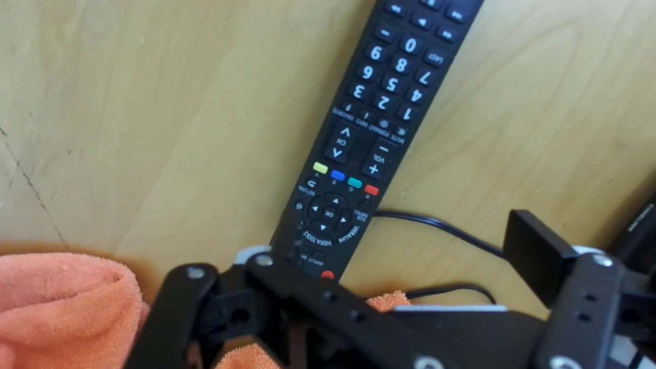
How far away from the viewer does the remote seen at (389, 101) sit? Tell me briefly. Approximately 0.203 m.
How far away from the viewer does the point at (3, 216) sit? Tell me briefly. Approximately 0.259 m.
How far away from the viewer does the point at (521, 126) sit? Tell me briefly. Approximately 0.236 m.
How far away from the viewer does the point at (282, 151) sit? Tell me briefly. Approximately 0.242 m.
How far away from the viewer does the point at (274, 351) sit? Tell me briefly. Approximately 0.108 m.
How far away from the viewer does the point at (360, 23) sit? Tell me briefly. Approximately 0.217 m.
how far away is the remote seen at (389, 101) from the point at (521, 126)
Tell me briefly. About 0.094 m, straight-line.
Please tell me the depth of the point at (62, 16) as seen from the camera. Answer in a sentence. It's about 0.217 m away.
